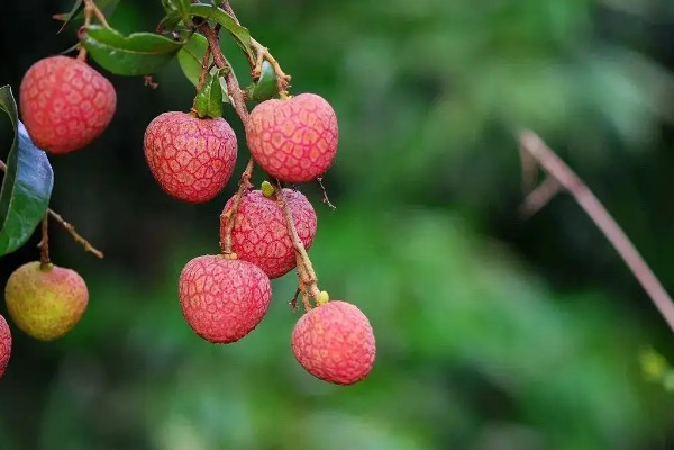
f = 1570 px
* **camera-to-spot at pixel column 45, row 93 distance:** 21 inches
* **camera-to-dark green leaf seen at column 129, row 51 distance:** 22 inches
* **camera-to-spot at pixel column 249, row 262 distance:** 24 inches
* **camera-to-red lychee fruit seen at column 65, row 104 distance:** 21 inches
